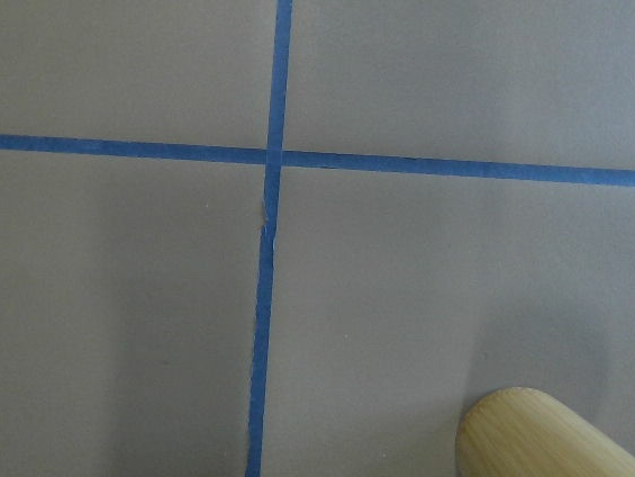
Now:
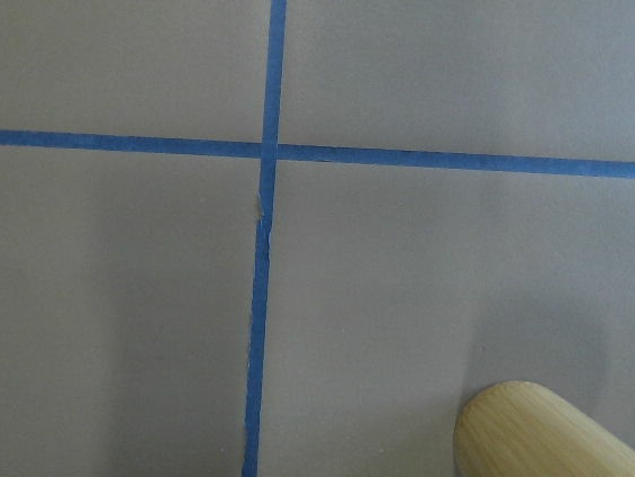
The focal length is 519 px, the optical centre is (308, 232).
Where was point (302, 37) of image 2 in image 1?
[307, 45]
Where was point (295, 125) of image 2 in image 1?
[299, 132]
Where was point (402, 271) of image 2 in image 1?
[405, 277]
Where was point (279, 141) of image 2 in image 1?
[284, 147]
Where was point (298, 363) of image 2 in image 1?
[301, 369]
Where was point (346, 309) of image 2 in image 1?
[349, 315]
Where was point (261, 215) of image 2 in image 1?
[265, 221]
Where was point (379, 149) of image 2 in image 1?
[383, 156]
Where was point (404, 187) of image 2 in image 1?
[407, 194]
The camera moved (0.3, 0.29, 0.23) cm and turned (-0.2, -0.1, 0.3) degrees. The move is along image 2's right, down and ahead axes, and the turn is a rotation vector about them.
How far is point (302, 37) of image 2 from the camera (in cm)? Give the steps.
Match in image 1: (307, 45)
Lens distortion: small
Without the rotation = (307, 45) rotated by (0.2, 0.1, -0.3) degrees = (307, 43)
Parallax in y = 43 - 37 = 6 px, too small to triangulate
Depth by eye ≈ 33.4 cm
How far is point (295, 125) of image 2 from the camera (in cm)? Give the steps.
Match in image 1: (299, 132)
Lens distortion: small
Without the rotation = (299, 132) rotated by (0.2, 0.1, -0.3) degrees = (299, 130)
Parallax in y = 130 - 125 = 5 px, too small to triangulate
Depth by eye ≈ 33.5 cm
